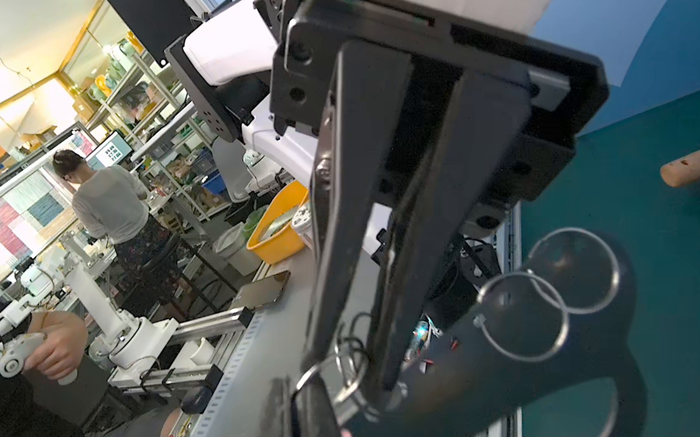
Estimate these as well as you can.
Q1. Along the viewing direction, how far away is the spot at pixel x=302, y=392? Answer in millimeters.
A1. 88 millimeters.

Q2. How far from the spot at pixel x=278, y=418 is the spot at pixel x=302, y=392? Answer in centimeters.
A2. 0.8 centimeters.

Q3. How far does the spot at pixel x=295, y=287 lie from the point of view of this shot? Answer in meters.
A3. 0.820 meters.

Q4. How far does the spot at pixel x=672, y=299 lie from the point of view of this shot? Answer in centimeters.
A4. 40.3 centimeters.

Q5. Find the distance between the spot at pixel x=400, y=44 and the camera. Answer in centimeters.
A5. 11.1 centimeters.

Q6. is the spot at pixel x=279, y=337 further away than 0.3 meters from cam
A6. Yes.

